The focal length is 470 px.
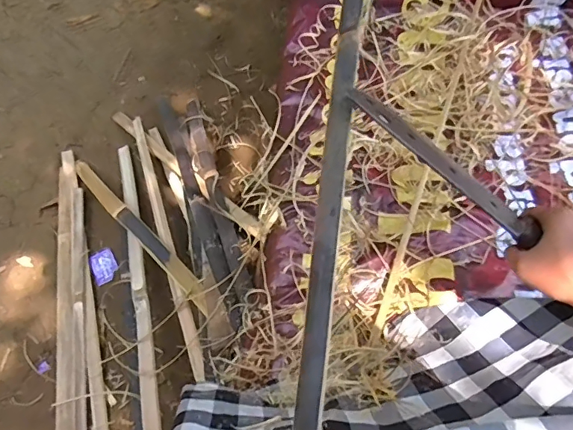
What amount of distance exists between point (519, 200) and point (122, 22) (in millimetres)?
1279

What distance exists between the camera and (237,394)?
57.6 cm

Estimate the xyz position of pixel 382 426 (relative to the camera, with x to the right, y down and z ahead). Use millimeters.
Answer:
(96, 213, 474)

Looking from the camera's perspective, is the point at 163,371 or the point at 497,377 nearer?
the point at 497,377

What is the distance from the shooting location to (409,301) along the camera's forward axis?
63.5 cm

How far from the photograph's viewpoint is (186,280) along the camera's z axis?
950 millimetres

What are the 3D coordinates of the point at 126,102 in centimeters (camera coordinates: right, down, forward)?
(-45.1, -31.8, 133.5)

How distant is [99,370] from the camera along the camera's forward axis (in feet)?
3.375

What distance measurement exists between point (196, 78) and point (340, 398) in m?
1.082

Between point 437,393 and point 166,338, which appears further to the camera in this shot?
point 166,338

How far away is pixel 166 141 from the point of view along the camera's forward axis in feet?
4.101

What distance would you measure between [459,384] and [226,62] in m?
1.146

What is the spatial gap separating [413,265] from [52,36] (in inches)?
52.82

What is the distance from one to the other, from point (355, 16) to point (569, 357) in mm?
408

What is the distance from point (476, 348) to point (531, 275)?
0.482ft

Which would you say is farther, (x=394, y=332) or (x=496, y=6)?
(x=496, y=6)

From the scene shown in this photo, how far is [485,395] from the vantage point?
18.88 inches

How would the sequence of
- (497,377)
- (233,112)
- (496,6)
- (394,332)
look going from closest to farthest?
(497,377) < (394,332) < (496,6) < (233,112)

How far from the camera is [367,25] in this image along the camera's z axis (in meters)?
0.816

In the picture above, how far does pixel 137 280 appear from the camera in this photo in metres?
1.047

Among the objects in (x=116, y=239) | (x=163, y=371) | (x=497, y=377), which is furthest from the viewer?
(x=116, y=239)

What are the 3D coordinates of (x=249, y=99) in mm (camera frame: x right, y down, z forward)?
(-104, -323, 1321)

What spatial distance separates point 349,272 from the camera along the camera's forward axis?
65.3cm
